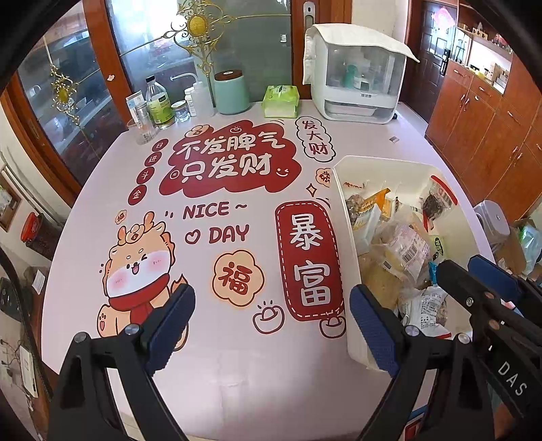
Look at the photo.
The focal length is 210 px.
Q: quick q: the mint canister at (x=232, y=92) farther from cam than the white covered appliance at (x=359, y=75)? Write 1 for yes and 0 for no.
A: 1
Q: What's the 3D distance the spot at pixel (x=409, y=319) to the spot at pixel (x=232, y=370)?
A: My estimate is 239 millimeters.
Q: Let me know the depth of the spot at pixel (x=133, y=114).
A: Around 555 millimeters.
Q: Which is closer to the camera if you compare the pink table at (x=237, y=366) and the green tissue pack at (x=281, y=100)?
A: The pink table, it seems.
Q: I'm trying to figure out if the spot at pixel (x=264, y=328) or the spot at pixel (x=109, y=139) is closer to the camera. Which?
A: The spot at pixel (x=264, y=328) is in front.
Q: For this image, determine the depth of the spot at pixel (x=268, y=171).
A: Roughly 426 millimeters from the viewpoint.
